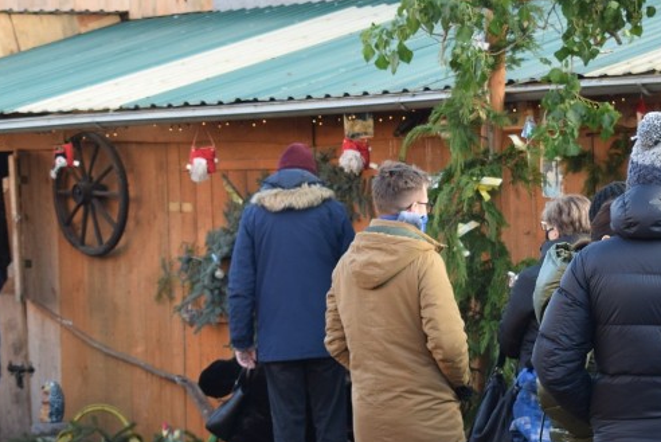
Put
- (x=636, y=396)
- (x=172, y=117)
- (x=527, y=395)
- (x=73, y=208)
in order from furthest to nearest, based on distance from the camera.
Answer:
(x=73, y=208)
(x=172, y=117)
(x=527, y=395)
(x=636, y=396)

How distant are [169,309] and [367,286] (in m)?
4.32

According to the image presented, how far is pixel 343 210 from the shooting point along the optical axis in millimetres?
8048

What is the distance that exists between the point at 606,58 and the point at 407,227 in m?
2.44

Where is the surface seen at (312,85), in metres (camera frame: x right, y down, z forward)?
(-0.11, -0.79, 8.81)

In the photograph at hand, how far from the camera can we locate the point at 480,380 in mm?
7273

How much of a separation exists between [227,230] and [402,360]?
11.8 ft

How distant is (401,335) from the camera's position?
5953mm

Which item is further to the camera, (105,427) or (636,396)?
(105,427)

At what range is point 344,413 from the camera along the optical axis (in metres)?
7.99

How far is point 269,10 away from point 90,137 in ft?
9.86

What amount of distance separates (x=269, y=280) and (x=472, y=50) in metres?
1.77

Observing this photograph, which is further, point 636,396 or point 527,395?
point 527,395

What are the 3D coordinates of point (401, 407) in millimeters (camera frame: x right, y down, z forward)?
(277, 733, 5887)

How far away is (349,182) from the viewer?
28.8 ft

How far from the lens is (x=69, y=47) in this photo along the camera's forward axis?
13.5m

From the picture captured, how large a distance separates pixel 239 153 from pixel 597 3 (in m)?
3.33

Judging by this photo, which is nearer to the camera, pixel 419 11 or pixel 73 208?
pixel 419 11

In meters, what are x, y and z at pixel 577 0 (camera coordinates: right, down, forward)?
(1.10, -0.98, 6.77)

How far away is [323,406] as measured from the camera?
7.90 meters

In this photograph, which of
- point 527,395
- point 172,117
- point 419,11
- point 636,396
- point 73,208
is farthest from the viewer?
point 73,208

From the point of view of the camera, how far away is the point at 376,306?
19.7 feet

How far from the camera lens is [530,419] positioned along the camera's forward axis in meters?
5.69
